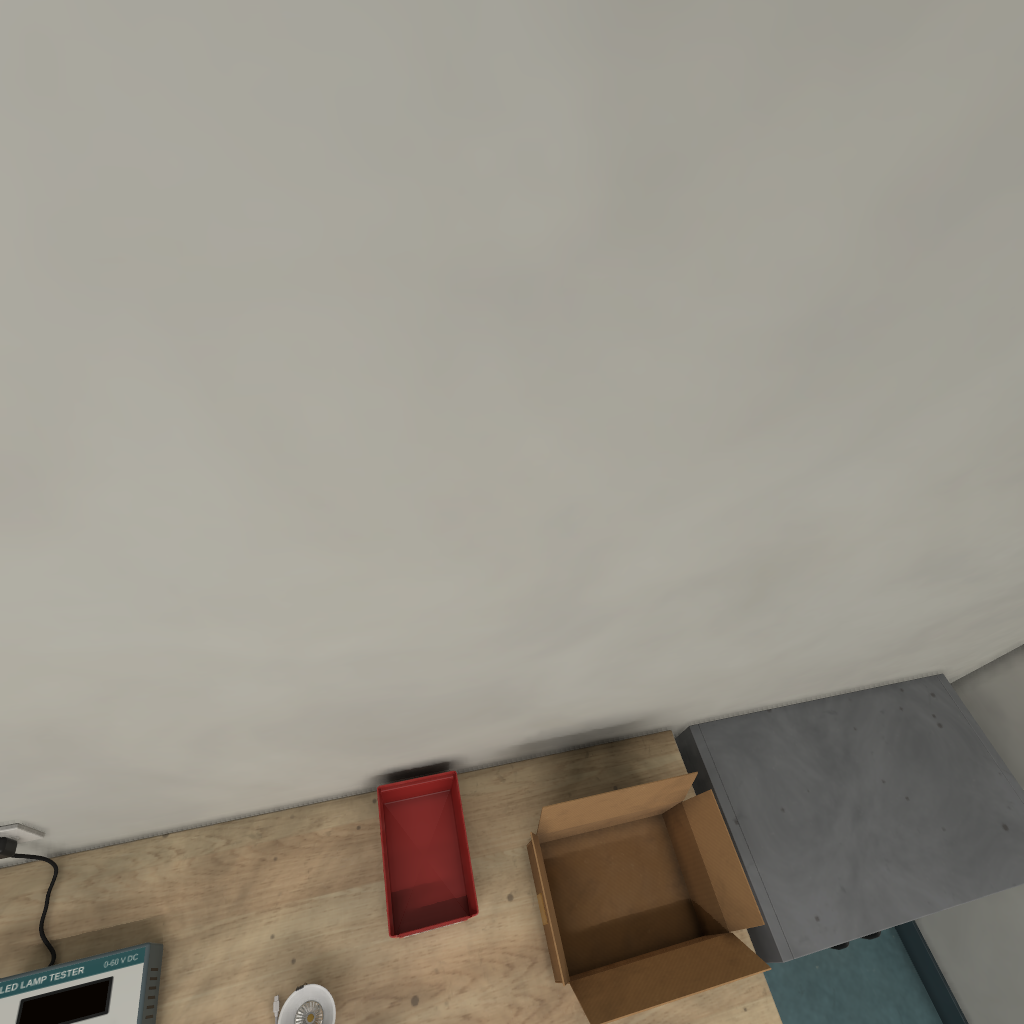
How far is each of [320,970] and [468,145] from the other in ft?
4.11

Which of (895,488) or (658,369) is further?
(895,488)

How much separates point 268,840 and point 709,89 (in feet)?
4.28

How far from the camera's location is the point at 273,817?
114.1cm

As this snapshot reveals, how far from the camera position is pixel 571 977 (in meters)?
1.01

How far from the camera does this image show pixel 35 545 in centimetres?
43.3

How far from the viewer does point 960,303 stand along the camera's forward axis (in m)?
0.45

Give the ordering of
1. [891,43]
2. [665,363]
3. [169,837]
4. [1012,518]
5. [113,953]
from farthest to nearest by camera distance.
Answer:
[169,837], [113,953], [1012,518], [665,363], [891,43]

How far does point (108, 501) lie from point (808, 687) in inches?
55.01

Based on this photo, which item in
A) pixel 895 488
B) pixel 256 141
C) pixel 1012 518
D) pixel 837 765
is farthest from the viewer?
pixel 837 765

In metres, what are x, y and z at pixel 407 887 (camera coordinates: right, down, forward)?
(-0.196, 0.705, 1.096)

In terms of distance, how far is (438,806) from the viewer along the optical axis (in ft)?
3.90

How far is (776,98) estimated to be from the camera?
0.30 meters

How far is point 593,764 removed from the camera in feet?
4.20

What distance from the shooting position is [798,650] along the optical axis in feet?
3.56

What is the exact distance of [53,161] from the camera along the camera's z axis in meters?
0.25

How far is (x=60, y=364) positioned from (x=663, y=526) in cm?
51.3

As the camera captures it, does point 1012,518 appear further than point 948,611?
No

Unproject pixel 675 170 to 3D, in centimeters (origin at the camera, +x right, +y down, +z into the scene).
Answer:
(8.9, -18.5, 31.7)

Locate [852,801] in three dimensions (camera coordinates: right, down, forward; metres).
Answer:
(0.761, 0.647, 1.304)

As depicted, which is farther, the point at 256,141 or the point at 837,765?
the point at 837,765

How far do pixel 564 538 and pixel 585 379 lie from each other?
207 mm

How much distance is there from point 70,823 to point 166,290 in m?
1.03
